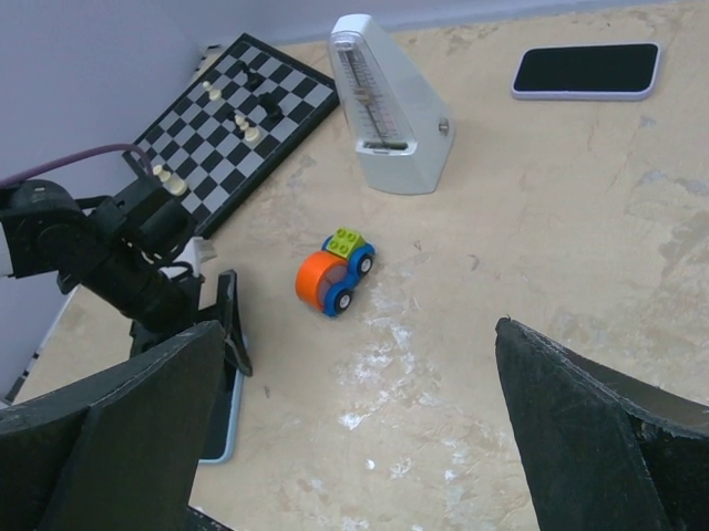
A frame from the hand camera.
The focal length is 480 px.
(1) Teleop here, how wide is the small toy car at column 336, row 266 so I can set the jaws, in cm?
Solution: 6.1 centimeters
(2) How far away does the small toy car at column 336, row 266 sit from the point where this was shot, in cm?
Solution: 52.6 centimeters
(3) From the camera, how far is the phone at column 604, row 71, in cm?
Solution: 53.7 centimeters
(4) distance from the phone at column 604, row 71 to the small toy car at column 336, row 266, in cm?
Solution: 37.3 centimeters
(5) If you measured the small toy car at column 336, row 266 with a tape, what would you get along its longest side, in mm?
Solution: 96 millimeters
